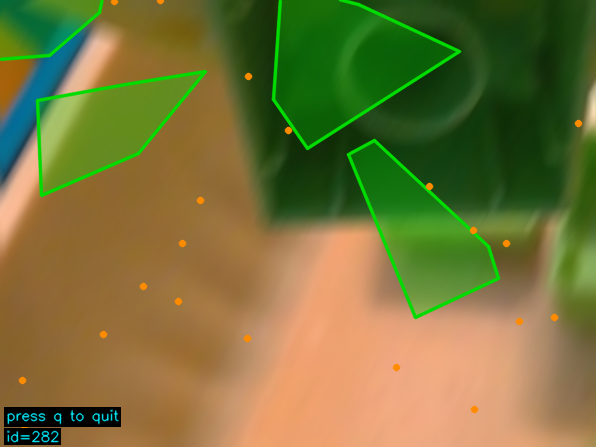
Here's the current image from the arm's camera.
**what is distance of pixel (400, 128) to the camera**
8.2 centimeters.

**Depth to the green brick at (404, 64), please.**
8.9 centimeters.

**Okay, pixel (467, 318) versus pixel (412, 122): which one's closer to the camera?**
Pixel (412, 122).

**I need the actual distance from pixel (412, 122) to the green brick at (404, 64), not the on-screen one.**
1.0 centimeters.

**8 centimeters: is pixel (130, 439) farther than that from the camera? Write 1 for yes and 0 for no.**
1

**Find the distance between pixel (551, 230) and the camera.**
15.4 centimeters.

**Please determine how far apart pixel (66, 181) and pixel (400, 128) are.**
6.9 centimeters.

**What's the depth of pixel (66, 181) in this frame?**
13.3 centimeters.

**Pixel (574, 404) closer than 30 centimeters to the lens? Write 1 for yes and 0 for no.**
1

